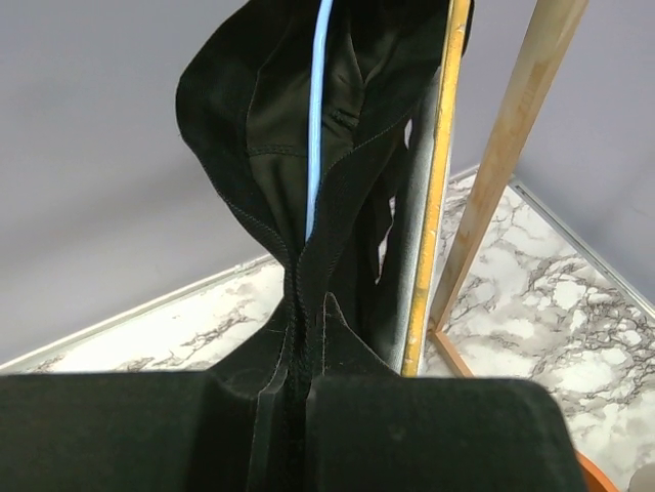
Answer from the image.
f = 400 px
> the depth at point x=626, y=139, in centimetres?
57.5 cm.
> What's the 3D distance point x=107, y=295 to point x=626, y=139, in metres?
0.792 m.
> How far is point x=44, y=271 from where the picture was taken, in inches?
20.0 in.
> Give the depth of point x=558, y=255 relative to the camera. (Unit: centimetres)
64.9 cm.
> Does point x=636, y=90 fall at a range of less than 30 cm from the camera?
No.
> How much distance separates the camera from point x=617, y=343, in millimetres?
563 mm.
